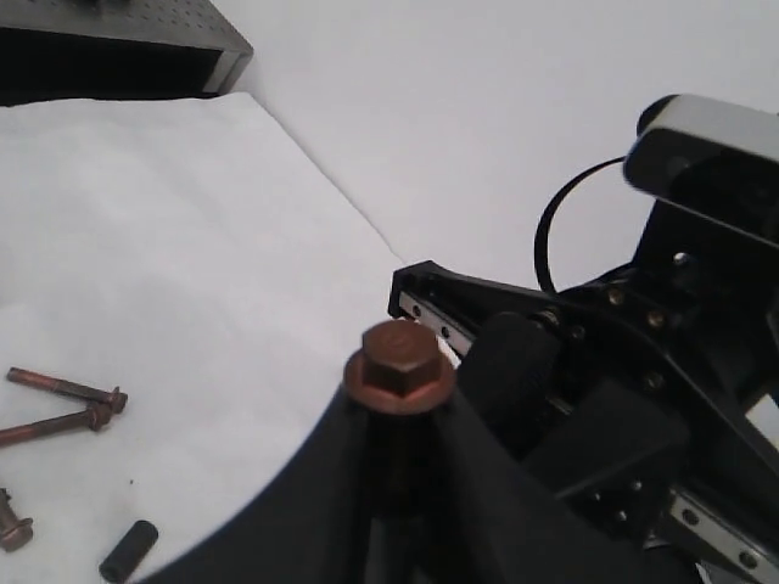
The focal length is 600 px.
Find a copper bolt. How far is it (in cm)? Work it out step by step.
Position in the image: (398, 376)
Edge pixels: (346, 367), (452, 367)
Span in pixels = 452 - 346 = 106 px
Real span ≈ 1.8 cm
Distance = focal length · real span / span in pixels = 600 · 1.8 / 106 = 10.2 cm
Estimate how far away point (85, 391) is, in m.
0.390
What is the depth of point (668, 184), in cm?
17.9
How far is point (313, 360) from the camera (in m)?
0.569
